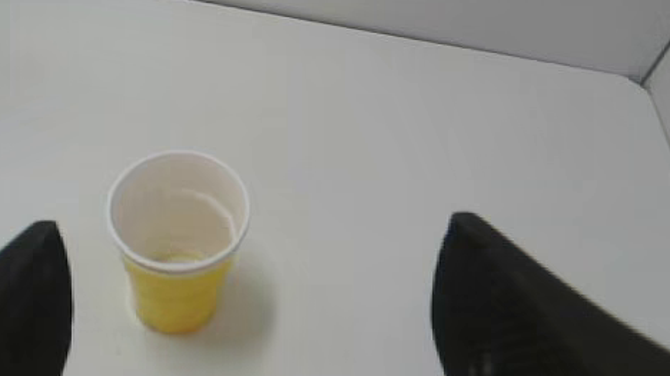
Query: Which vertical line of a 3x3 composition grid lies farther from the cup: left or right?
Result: Right.
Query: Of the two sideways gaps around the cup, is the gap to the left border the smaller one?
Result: Yes.
